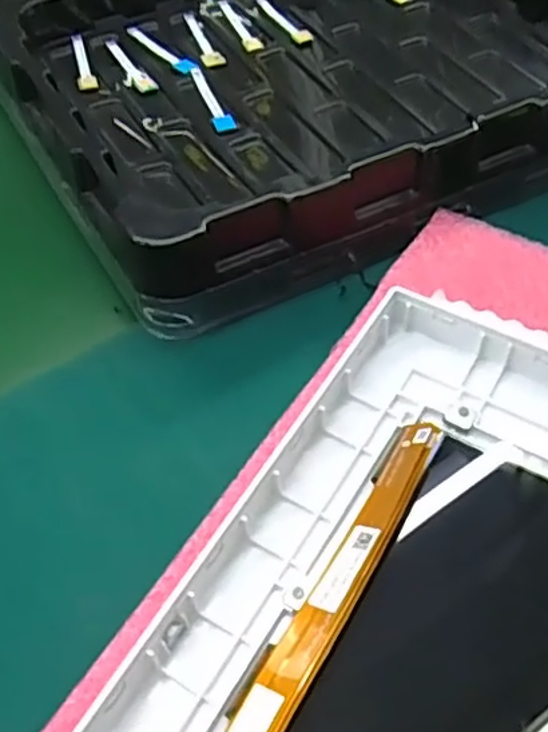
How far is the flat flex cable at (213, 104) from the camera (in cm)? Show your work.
Edge pixels: (192, 68), (228, 132)
Real size: about 4.0 cm
Size in pixels = sqrt((228 - 192)^2 + (132 - 68)^2) = 73 px
Focal length: about 760 px
Distance = focal length * real size / size in pixels = 760 * 4.0 / 73 = 41.6 cm
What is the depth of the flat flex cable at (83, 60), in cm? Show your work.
Edge pixels: (75, 35), (89, 91)
Real size: about 3.3 cm
Size in pixels = sqrt((89 - 75)^2 + (91 - 35)^2) = 58 px
Distance = focal length * real size / size in pixels = 760 * 3.3 / 58 = 43.2 cm
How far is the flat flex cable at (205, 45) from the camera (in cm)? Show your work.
Edge pixels: (184, 14), (219, 66)
Real size: about 3.7 cm
Size in pixels = sqrt((219 - 184)^2 + (66 - 14)^2) = 63 px
Distance = focal length * real size / size in pixels = 760 * 3.7 / 63 = 44.6 cm
